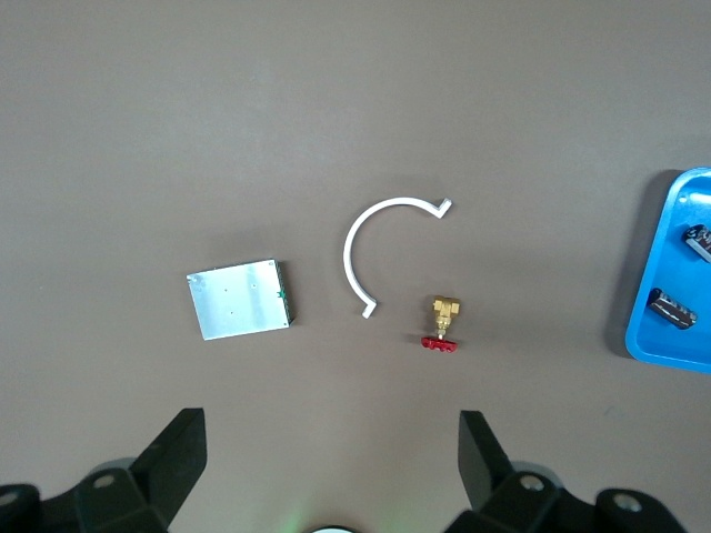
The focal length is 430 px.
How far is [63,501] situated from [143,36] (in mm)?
647

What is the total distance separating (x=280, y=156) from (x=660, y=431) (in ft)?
2.25

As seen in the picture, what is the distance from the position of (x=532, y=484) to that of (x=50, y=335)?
30.97 inches

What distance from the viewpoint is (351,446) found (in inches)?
26.63

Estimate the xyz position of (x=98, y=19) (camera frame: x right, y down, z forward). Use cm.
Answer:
(-35.5, -34.3, 58.2)

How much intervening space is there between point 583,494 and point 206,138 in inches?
30.67

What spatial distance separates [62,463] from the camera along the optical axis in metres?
0.72

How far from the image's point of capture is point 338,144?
591 mm

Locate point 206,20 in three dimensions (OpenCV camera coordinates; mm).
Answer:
(-205, -336, 572)

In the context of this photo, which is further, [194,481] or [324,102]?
[324,102]

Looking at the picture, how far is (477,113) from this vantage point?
1.868ft

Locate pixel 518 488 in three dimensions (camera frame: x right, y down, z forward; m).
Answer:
(0.038, 0.052, 0.103)

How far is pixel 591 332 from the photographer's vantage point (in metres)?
0.61

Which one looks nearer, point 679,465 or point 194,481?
point 194,481

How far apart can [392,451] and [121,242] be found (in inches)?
20.60

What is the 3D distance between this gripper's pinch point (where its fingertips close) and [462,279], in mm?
478

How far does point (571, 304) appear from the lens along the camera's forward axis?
1.993 feet

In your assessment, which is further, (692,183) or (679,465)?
(679,465)

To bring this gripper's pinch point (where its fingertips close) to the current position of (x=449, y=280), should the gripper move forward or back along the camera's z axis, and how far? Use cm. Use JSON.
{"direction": "forward", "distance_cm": 45.1}

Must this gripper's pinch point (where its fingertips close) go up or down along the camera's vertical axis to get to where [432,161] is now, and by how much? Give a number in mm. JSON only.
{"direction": "up", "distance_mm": 212}

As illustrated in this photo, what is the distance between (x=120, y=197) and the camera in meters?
0.63

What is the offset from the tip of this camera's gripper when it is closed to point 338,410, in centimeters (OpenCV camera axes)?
(-2.2, 15.3, 50.2)

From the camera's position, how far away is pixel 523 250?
59.8cm

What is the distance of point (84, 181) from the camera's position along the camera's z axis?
0.63 metres

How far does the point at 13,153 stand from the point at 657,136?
0.90 m

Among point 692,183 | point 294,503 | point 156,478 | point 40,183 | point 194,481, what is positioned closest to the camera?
point 156,478

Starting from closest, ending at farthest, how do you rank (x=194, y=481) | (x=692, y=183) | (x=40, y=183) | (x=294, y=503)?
(x=194, y=481)
(x=692, y=183)
(x=40, y=183)
(x=294, y=503)
